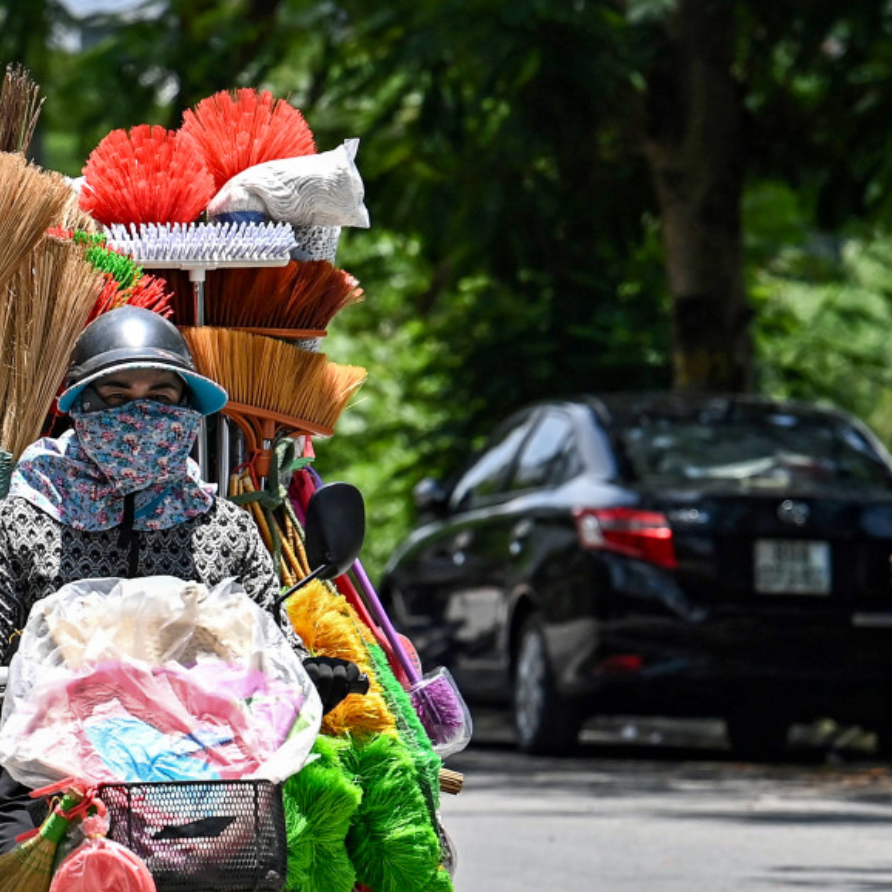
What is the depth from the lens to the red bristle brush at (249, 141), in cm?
1396.9
